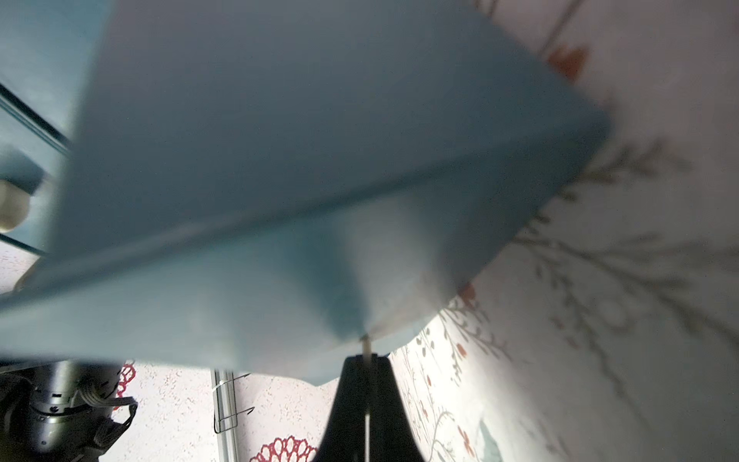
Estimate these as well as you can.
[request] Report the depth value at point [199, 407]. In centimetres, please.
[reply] 62.9cm
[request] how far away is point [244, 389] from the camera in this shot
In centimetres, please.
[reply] 63.4cm
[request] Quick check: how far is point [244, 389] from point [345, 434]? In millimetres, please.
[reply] 725mm
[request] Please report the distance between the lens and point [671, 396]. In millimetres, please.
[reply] 37mm
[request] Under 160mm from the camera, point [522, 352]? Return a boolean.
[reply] True
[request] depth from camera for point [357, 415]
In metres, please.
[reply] 0.066m
